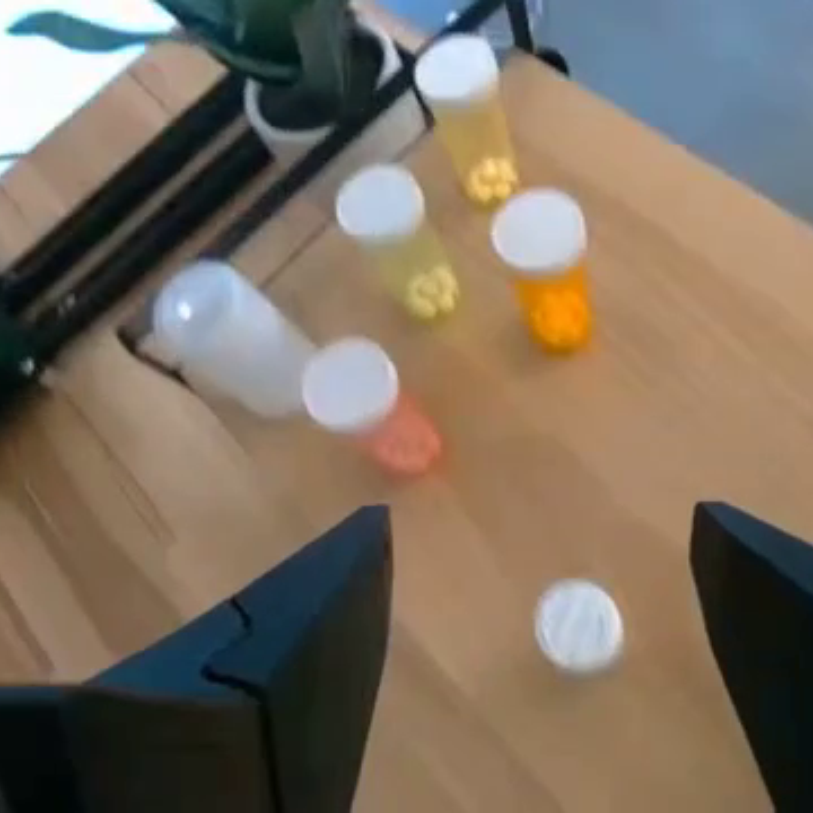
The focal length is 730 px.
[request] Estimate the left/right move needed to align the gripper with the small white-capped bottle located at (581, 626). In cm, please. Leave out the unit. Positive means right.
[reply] 1
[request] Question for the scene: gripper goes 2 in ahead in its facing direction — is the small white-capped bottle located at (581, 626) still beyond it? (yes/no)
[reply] no
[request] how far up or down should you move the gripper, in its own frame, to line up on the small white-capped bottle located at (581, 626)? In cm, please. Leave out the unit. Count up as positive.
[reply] -5
